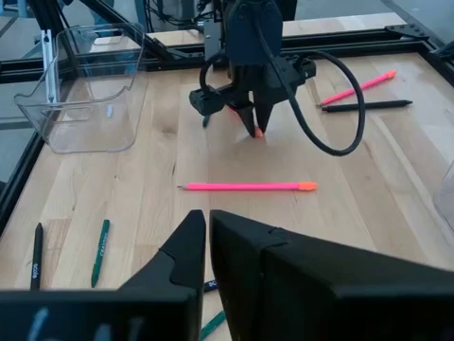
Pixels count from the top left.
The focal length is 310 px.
Determine how far the end effector tips are from the black pen at pixel (37, 254). I need it in cm.
Answer: 34.6cm
how much distance between gripper fingers and the dark green pen at pixel (106, 222)
I need it in cm.
Answer: 32.4cm
